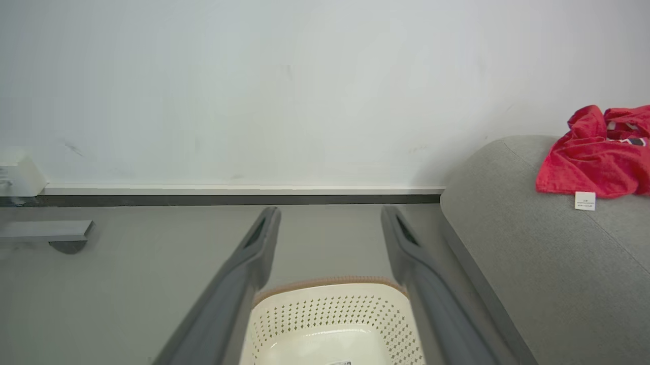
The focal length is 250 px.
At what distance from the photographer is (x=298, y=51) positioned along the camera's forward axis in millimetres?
480

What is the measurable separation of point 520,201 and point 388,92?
1.149 feet

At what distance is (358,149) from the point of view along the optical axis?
0.662 m

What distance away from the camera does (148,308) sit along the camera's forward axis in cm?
47.8

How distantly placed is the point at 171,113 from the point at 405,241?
0.589 metres

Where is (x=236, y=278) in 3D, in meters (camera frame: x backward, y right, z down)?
(-0.071, -0.026, 0.025)

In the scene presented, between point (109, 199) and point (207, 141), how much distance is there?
0.316m

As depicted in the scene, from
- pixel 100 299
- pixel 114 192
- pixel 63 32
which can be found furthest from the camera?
pixel 114 192

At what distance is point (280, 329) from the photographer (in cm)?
45.3

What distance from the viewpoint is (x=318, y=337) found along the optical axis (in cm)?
48.4

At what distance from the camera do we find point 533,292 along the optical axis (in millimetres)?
421

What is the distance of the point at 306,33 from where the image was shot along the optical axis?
463mm

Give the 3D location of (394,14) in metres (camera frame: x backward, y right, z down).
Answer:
(-0.464, 0.131, -0.341)

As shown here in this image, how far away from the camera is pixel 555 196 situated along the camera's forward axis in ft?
1.362

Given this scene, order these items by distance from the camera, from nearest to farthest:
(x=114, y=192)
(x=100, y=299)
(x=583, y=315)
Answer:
(x=583, y=315)
(x=100, y=299)
(x=114, y=192)

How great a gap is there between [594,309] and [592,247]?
0.090 meters

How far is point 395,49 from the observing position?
50.7cm

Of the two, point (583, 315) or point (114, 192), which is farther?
point (114, 192)

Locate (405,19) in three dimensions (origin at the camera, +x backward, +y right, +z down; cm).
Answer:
(-47.3, 15.5, -33.7)

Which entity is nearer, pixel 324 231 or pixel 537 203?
pixel 537 203

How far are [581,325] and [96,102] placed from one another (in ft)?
3.060

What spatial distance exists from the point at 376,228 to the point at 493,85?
0.473m
